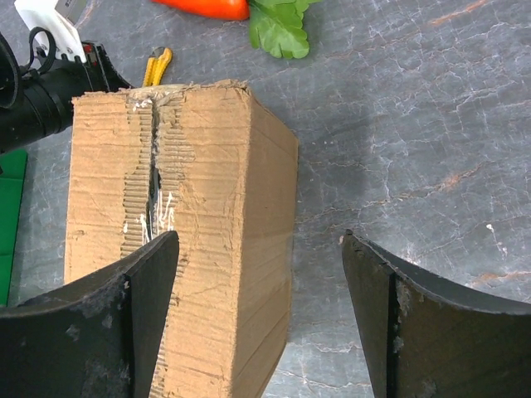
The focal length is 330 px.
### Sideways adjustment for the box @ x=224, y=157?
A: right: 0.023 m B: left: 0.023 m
B

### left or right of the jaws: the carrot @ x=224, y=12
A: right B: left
B

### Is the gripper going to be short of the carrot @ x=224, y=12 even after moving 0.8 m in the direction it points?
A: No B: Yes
A

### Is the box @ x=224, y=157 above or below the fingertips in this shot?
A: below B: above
B

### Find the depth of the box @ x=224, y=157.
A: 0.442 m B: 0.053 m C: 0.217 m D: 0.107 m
C

